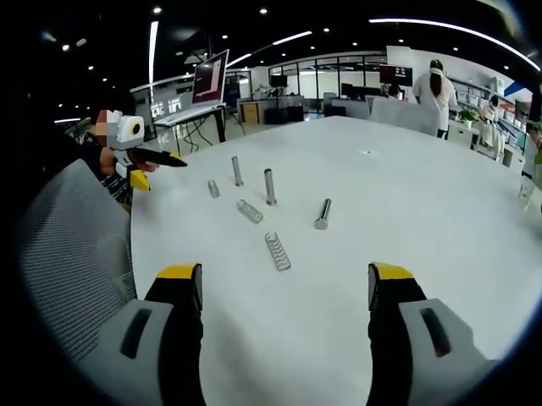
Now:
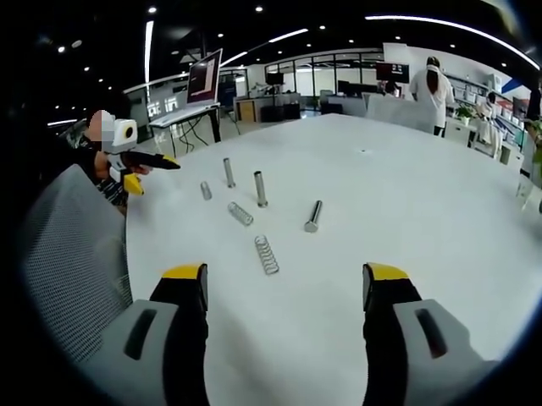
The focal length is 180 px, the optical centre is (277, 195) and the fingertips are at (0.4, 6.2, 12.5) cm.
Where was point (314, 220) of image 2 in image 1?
[324, 217]
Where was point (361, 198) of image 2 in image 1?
[367, 198]
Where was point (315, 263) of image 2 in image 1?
[326, 259]
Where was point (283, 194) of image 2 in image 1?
[291, 193]
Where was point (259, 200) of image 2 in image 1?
[268, 198]
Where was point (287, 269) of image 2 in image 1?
[298, 265]
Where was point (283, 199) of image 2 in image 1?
[291, 197]
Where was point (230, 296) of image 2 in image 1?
[229, 295]
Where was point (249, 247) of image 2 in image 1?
[259, 244]
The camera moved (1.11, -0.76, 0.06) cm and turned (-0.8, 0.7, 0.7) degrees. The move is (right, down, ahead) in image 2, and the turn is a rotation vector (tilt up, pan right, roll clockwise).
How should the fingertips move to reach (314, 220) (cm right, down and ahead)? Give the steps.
In image 1: (324, 217)
Lens distortion: small
Corrected for the turn = (324, 217) rotated by (0.8, -0.7, -0.7) degrees = (322, 214)
Parallax in x = 322 - 314 = 8 px, too small to triangulate
Depth ≈ 25.2 cm
Right of the camera = (x - centre x) × depth / focal length = (314 - 277) × 25.2 / 180 = 5.2 cm
Down from the camera = (y - centre y) × depth / focal length = (220 - 195) × 25.2 / 180 = 3.5 cm
Offset = (right, down, depth) - fingertips = (5.2, 3.5, 25.2) - (0.4, 6.2, 12.5) = (4.8, -2.7, 12.7) cm
Between the fingers? no
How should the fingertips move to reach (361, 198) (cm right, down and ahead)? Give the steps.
In image 1: (367, 198)
Lens distortion: small
Corrected for the turn = (367, 198) rotated by (0.8, -0.7, -0.7) degrees = (364, 194)
Parallax in y = 194 - 198 = -4 px, too small to triangulate
Depth ≈ 30.4 cm
Right of the camera ≈ 15.3 cm
Down from the camera ≈ 0.6 cm
Offset = (right, down, depth) - fingertips = (15.3, 0.6, 30.4) - (0.4, 6.2, 12.5) = (14.9, -5.6, 17.9) cm
Between the fingers? no
